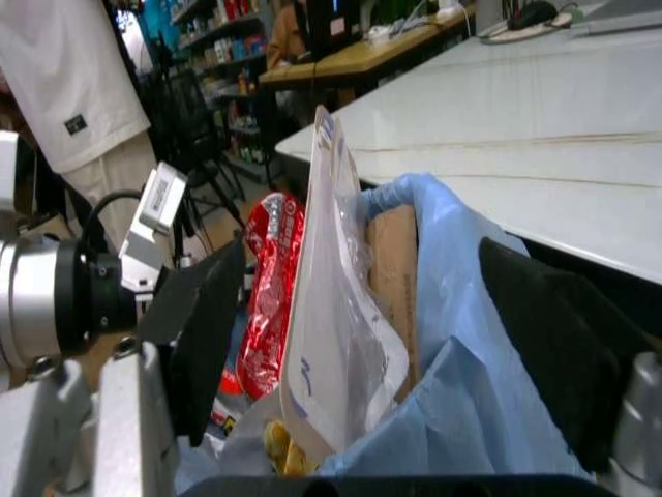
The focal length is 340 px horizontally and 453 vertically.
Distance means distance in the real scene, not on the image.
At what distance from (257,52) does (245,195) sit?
0.897 meters

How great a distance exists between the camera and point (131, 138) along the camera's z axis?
3.353ft

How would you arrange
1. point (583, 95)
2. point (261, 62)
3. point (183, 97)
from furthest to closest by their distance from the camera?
1. point (183, 97)
2. point (261, 62)
3. point (583, 95)

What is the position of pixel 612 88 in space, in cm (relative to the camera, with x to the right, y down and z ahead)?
(37.4, -15.9, 42.8)

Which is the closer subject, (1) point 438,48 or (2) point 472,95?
(2) point 472,95

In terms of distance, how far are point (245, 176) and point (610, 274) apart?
10.434 feet

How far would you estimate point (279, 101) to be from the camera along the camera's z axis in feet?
7.125

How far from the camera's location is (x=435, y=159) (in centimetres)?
43.4

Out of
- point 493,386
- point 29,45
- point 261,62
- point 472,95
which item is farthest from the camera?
point 261,62

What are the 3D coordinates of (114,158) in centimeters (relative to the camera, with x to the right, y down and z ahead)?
(-63.4, -21.0, 100.1)

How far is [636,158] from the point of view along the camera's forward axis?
309 millimetres

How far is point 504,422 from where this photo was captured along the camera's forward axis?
0.140 metres

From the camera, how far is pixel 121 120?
98.6cm

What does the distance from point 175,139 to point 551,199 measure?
331.8cm

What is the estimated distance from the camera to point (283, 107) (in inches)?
85.67

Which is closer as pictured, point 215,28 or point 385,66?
point 385,66

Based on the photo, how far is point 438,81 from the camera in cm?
70.3

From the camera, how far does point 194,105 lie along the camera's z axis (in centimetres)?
329.2

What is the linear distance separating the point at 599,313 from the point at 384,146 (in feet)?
1.507

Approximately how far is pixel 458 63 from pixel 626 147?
494 mm

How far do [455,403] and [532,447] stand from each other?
0.038m

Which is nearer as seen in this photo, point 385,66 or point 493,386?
point 493,386

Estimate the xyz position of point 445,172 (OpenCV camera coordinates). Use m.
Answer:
(0.144, -0.072, 0.402)
